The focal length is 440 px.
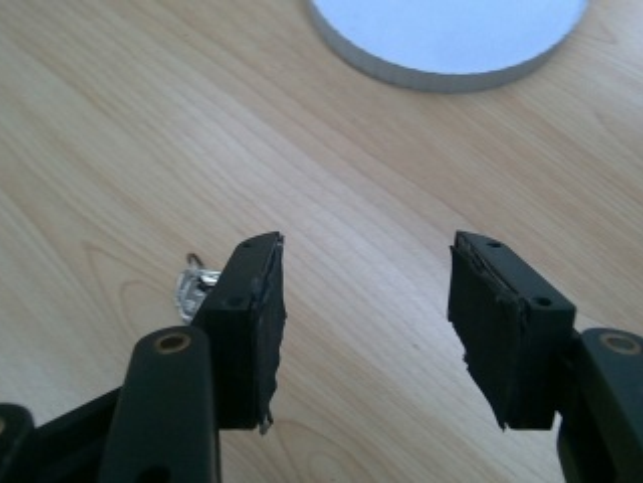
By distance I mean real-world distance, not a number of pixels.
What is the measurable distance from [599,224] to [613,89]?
83 mm

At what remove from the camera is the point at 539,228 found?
215 mm

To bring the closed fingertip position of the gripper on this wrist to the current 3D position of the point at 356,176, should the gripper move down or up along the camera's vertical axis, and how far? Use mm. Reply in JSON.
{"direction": "up", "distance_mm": 43}

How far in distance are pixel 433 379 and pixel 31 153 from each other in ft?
0.787

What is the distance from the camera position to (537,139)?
0.230 m

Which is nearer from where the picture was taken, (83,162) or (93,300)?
(93,300)

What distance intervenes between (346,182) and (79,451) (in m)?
0.182

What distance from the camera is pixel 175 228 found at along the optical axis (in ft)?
0.730

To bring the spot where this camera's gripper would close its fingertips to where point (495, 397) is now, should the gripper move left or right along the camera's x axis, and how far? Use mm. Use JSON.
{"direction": "right", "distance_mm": 21}

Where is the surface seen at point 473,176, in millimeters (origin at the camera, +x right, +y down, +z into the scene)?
(79, -34, 225)

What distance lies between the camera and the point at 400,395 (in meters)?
0.194

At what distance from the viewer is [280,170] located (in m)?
0.230

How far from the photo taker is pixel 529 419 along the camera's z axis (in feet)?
0.247

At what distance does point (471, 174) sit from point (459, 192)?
0.041ft

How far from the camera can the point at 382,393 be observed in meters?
0.194

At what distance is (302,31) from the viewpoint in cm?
25.8

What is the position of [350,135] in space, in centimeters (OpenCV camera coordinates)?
(1.6, -5.7, 23.5)

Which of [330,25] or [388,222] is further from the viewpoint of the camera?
[330,25]

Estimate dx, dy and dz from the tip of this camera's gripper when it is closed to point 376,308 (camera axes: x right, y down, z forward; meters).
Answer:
(0.015, 0.023, 0.094)

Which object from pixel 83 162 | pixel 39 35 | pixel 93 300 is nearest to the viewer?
pixel 93 300

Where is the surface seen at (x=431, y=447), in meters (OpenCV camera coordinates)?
(0.047, 0.089, 0.187)

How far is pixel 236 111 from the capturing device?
0.796ft

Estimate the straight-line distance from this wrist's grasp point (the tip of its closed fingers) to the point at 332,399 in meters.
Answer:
0.103

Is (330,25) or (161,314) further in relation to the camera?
(330,25)

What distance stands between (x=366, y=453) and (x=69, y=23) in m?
0.295

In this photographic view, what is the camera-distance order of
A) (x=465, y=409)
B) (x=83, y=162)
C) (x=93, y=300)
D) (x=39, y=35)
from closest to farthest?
(x=465, y=409), (x=93, y=300), (x=83, y=162), (x=39, y=35)

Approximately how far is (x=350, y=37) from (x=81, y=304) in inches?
7.71
